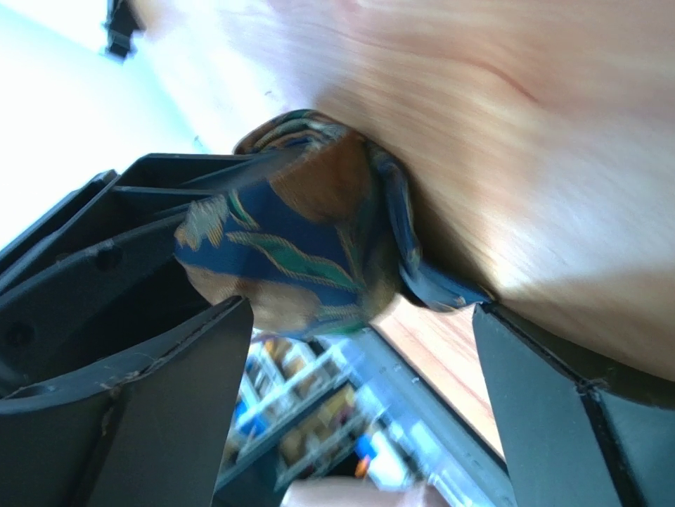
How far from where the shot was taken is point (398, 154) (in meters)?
0.137

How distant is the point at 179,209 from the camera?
0.180 metres

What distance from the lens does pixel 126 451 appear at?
0.077 m

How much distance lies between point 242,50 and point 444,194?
0.140 metres

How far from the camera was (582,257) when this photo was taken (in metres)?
0.090

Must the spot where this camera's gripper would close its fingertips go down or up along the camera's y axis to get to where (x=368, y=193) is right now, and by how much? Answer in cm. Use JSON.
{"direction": "up", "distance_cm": 3.6}

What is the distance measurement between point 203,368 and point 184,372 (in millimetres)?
11

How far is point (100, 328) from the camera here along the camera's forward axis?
0.172 m

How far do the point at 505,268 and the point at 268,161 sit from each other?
0.100 metres

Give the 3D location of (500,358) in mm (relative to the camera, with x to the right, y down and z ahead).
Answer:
(45, 29, 122)

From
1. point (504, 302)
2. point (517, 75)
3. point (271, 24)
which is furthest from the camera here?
point (271, 24)

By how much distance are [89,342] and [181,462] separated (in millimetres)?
91

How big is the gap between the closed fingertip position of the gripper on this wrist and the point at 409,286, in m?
0.024

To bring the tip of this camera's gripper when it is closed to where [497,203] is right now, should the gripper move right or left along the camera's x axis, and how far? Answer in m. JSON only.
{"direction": "right", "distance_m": 0.030}

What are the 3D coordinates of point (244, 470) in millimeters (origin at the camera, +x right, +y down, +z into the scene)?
(-893, 2096, 4428)

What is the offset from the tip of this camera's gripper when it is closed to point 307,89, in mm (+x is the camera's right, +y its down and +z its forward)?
(-20, -79, 23)

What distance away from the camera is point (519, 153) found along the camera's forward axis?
88mm

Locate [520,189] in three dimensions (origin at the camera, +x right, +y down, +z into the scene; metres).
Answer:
(0.039, -0.014, 0.095)

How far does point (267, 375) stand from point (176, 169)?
4.652 metres

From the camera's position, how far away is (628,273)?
8.1 cm

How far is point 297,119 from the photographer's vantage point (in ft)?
0.600

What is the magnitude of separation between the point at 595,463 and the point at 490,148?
0.063 m

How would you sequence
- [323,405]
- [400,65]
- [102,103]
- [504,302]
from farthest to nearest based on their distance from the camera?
[323,405]
[102,103]
[504,302]
[400,65]

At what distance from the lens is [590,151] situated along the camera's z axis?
72mm

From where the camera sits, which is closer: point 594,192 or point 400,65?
point 594,192

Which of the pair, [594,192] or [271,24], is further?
[271,24]

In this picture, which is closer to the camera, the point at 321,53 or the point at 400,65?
the point at 400,65
